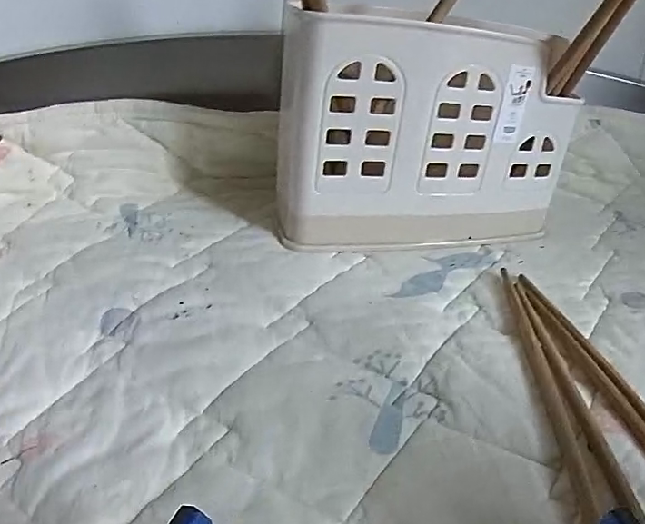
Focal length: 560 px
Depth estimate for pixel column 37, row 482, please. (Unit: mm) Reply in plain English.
Measured from the camera, pixel column 37, row 482 is 184 mm away.
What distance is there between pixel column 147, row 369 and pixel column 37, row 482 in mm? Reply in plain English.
Straight-line distance, pixel column 147, row 369 to pixel column 37, row 482: 74 mm.
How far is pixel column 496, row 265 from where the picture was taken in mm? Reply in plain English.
From the viewpoint of this photo, pixel column 496, row 265 is 338 mm away.
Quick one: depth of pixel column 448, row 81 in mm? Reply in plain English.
In this image, the depth of pixel column 448, row 81 is roughly 297 mm.
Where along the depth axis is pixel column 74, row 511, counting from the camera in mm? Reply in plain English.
Looking through the camera, pixel column 74, row 511 is about 175 mm away.
